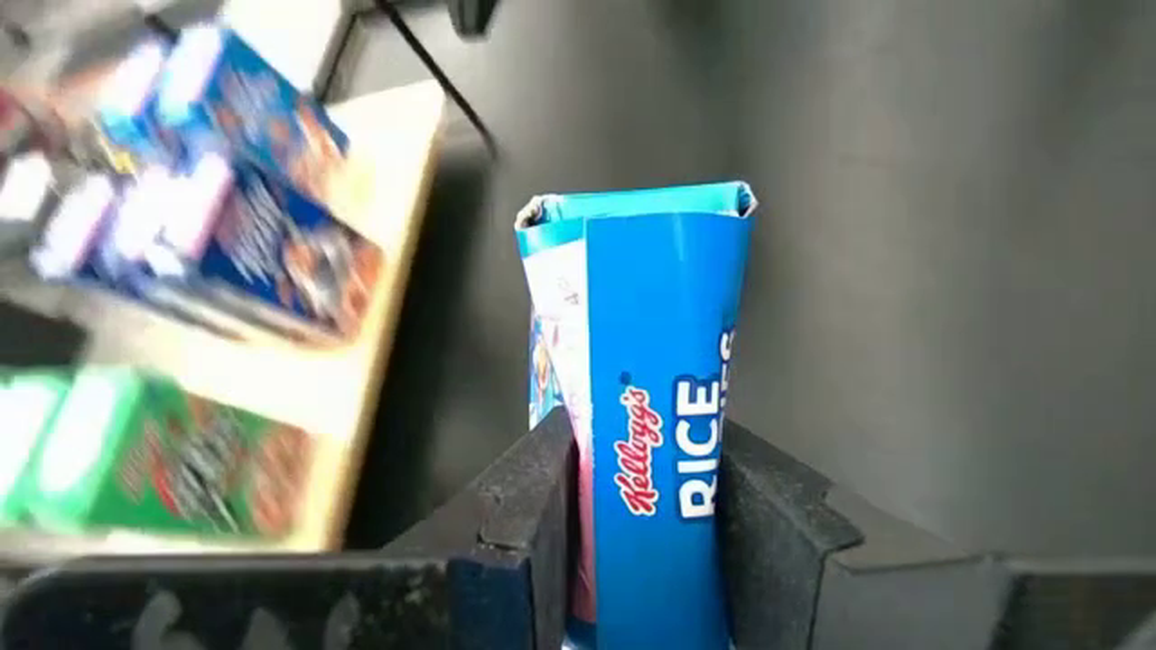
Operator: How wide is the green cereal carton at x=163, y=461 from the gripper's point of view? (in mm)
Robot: 73
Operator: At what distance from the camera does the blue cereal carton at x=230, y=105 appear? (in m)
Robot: 0.389
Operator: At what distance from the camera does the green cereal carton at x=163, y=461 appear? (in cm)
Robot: 28.4
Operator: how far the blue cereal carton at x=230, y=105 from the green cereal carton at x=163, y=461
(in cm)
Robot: 24.2
